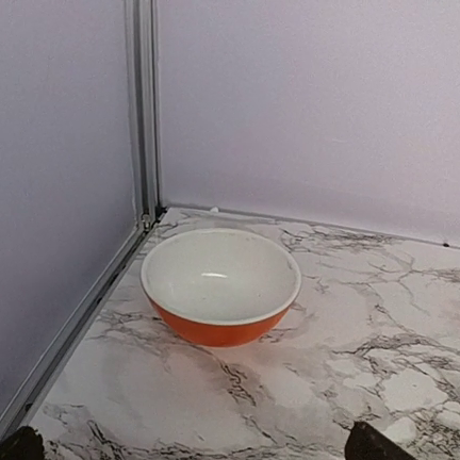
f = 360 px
How should I move, left or right, to get my gripper in line with the orange bowl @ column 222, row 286? Answer: right
How much reach is still needed along the approach axis to get level with the orange bowl? Answer: 0.202 m
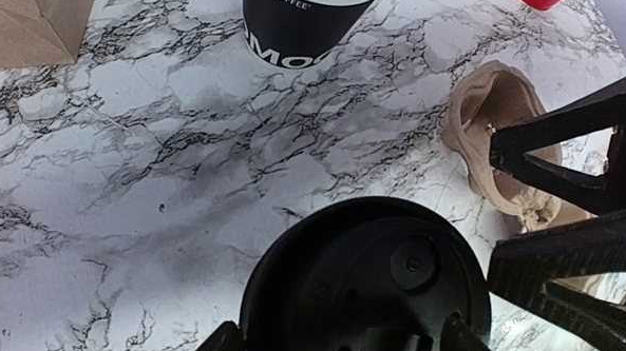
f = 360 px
How much reach is still needed along the approach axis to get level with the black lid? Answer: 0.008 m
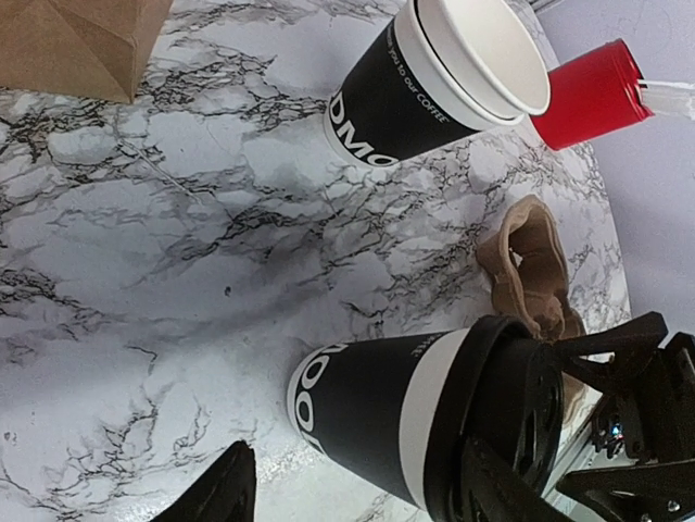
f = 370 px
How much reach is still needed along the approach axis to get level with the brown bag @ column 80, row 48? Answer: 0.085 m
